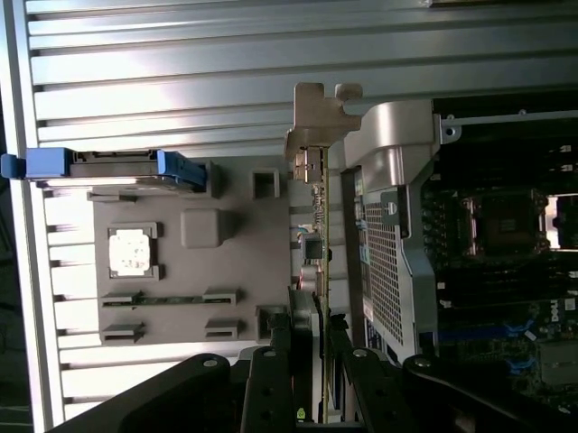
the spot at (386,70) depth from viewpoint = 15.9 in
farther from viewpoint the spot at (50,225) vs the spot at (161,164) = The spot at (50,225)
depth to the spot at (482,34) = 15.9 in
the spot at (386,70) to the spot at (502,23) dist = 5.7 in
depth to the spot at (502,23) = 15.9 in
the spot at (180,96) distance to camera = 15.8 in
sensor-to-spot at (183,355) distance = 16.1 in
